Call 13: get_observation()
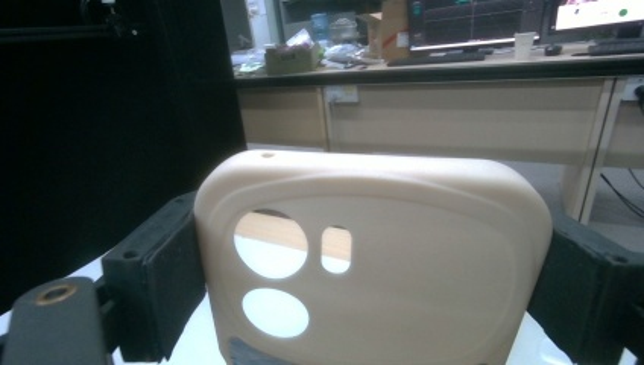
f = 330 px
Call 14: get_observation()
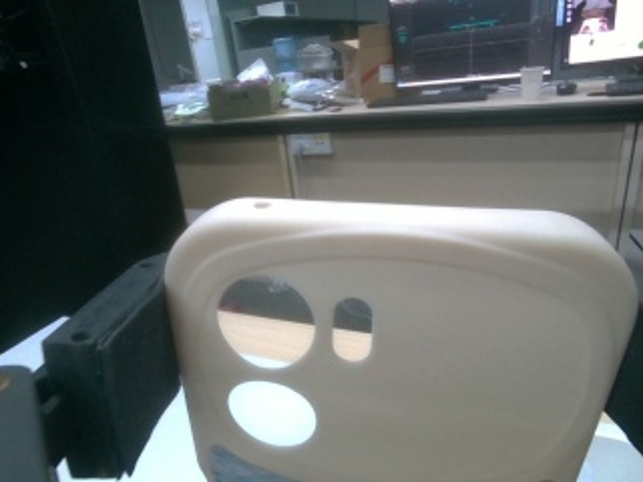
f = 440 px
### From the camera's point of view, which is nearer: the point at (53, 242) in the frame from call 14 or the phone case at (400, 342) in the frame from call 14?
the phone case at (400, 342) in the frame from call 14

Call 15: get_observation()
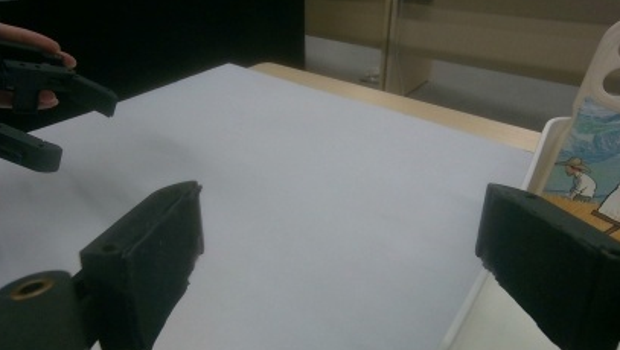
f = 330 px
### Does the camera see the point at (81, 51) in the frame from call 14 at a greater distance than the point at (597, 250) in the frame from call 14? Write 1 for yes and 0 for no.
1

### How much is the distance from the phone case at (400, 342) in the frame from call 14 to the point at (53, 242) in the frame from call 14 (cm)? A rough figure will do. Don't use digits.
one hundred fifty-two centimetres

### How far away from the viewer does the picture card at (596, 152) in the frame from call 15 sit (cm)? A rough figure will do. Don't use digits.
twenty-two centimetres

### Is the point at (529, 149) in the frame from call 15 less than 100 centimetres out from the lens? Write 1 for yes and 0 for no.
1

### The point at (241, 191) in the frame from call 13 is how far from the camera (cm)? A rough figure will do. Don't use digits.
eight centimetres

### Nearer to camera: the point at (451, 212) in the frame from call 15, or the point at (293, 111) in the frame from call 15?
the point at (451, 212) in the frame from call 15

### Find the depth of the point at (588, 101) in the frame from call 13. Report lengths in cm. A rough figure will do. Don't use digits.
one hundred twenty-four centimetres

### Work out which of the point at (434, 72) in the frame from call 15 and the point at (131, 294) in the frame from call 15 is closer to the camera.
the point at (131, 294) in the frame from call 15

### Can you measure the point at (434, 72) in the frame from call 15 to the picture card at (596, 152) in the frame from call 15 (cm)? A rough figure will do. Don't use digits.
two hundred twenty-five centimetres

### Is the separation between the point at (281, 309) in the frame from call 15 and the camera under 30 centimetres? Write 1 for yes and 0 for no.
1

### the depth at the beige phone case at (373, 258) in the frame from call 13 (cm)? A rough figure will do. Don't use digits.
eight centimetres

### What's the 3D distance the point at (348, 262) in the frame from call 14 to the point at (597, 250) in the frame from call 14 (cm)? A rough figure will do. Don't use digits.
four centimetres

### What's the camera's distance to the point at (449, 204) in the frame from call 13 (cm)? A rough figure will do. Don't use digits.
seven centimetres

